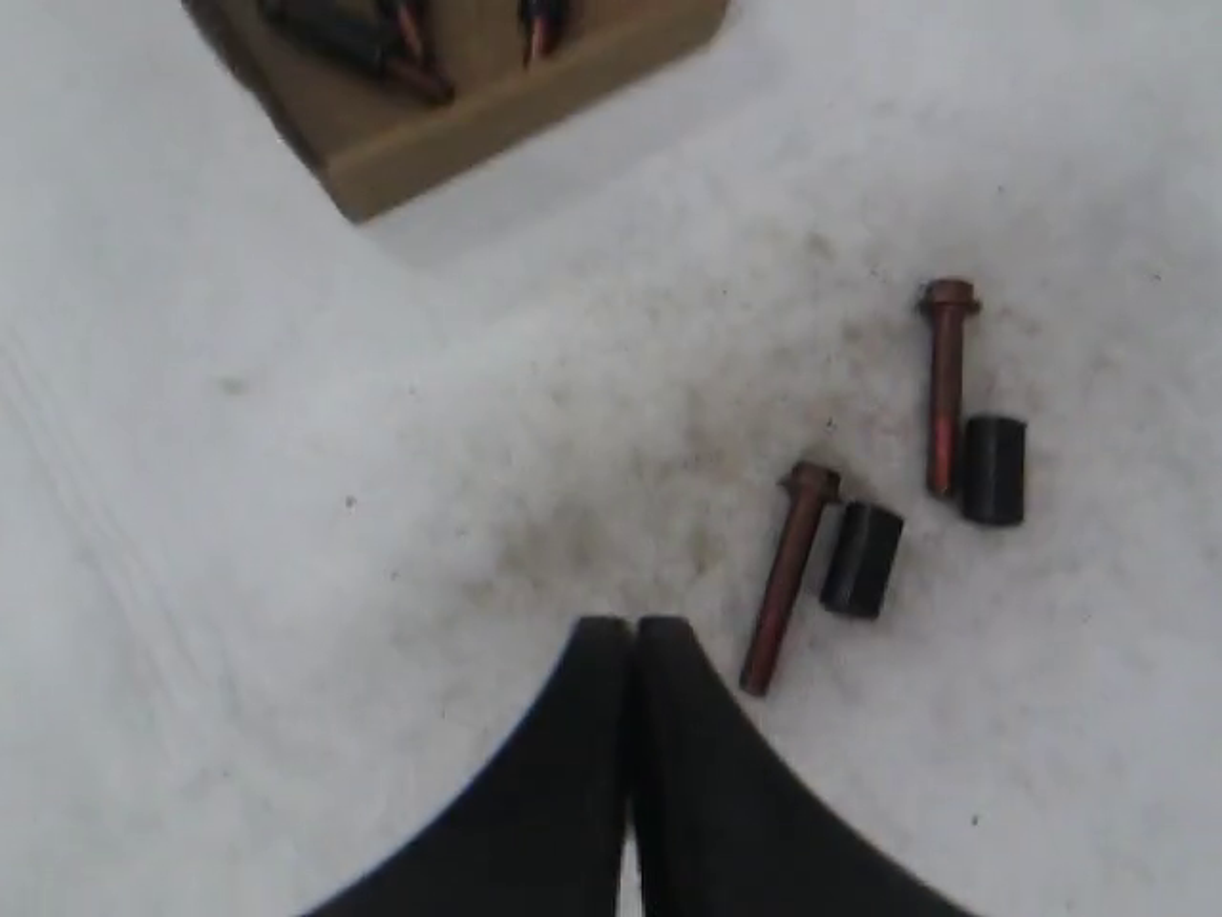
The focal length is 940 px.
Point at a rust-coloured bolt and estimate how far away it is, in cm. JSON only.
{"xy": [812, 486], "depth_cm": 29.4}
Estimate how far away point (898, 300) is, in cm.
32.8
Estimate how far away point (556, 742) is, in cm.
8.5
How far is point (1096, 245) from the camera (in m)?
0.339
